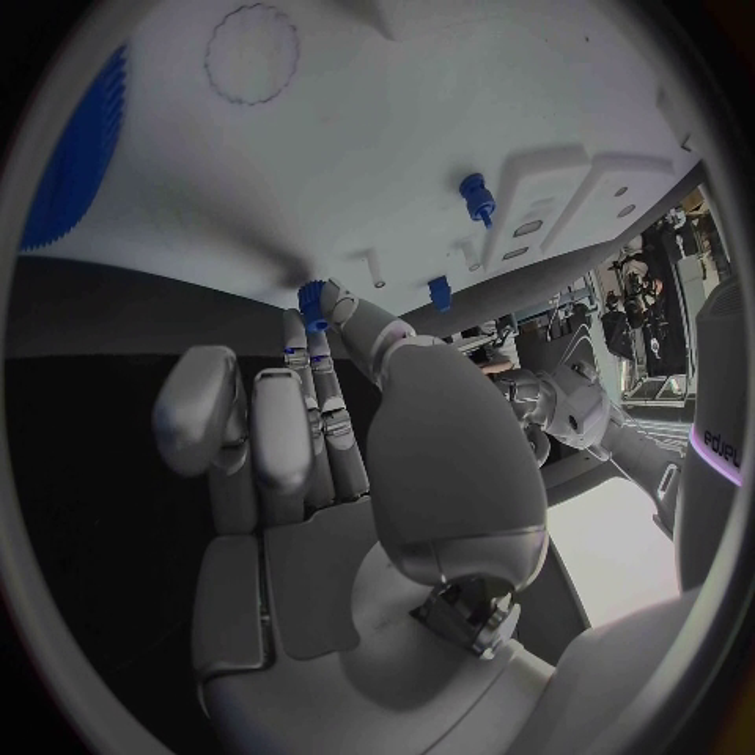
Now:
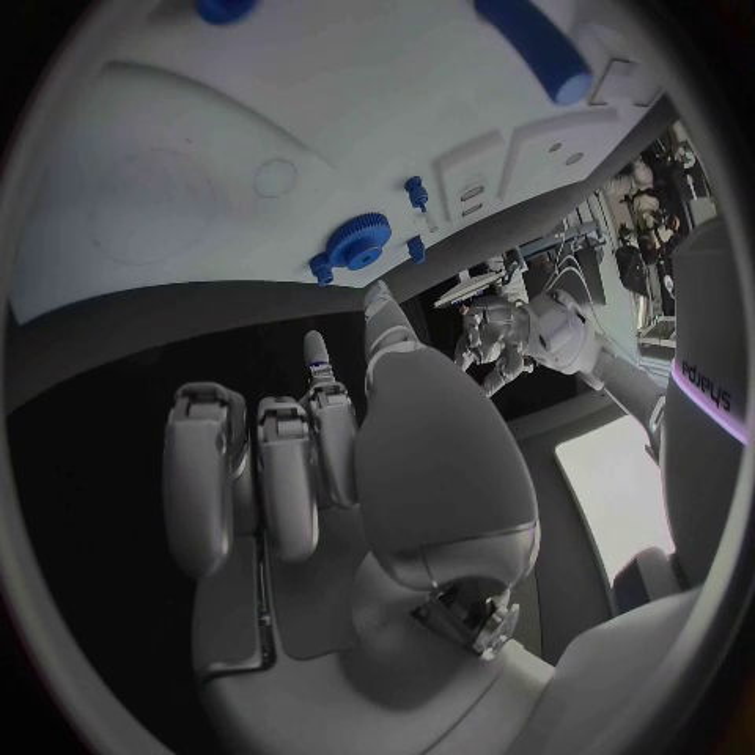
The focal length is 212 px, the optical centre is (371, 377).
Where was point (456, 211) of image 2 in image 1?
[500, 251]
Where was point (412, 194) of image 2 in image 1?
[472, 198]
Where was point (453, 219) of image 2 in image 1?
[491, 262]
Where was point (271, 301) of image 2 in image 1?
[240, 329]
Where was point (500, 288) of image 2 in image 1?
[491, 351]
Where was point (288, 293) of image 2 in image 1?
[265, 323]
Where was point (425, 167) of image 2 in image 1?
[495, 165]
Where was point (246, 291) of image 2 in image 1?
[200, 306]
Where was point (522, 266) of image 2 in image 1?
[515, 331]
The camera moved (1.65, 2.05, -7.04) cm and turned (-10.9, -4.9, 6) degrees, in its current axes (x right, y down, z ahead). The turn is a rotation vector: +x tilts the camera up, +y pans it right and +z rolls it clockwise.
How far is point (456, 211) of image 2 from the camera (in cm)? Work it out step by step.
Same point in image 1: (500, 251)
Lens distortion: too large to triangulate
Depth ≈ 18.4 cm
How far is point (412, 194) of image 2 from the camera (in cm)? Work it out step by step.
Same point in image 1: (472, 198)
Lens distortion: too large to triangulate
Depth ≈ 13.0 cm
